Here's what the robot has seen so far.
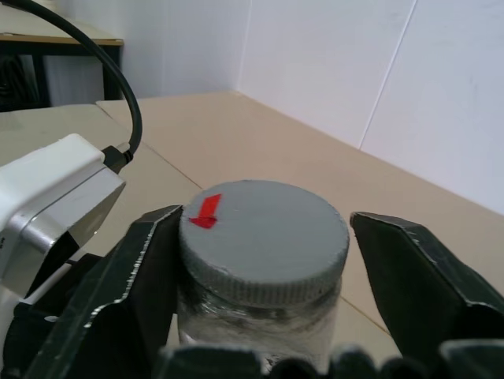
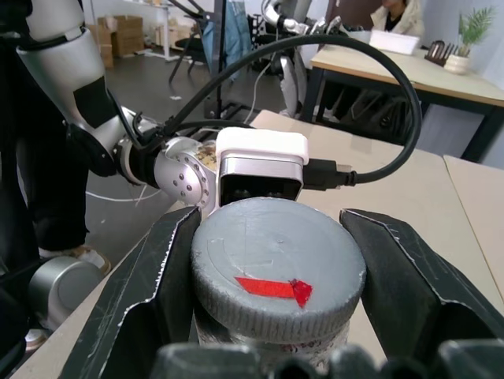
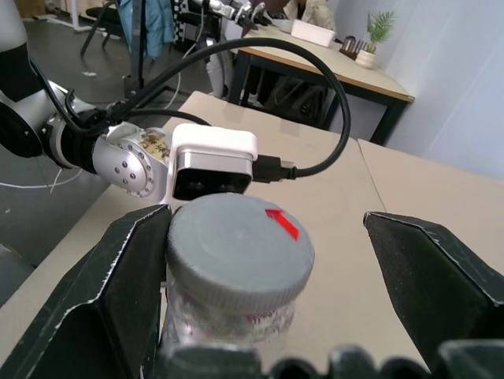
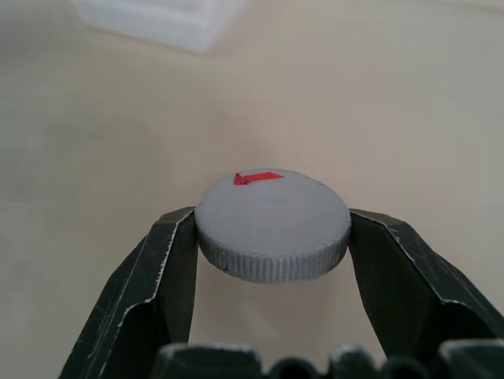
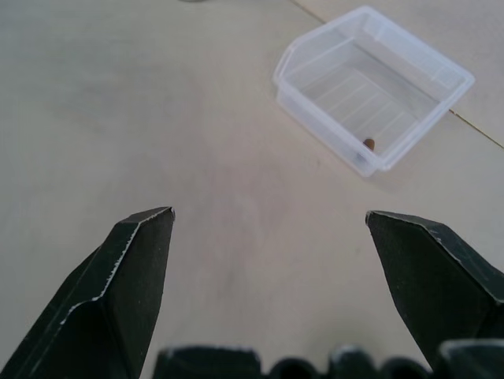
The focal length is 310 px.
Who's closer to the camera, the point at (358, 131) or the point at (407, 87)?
The point at (358, 131)
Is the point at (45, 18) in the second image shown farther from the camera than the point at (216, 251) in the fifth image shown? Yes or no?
Yes
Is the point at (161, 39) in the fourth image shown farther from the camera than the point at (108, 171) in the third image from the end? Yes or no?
No
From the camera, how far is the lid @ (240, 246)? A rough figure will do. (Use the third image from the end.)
4 in
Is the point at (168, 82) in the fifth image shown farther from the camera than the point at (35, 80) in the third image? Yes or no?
No
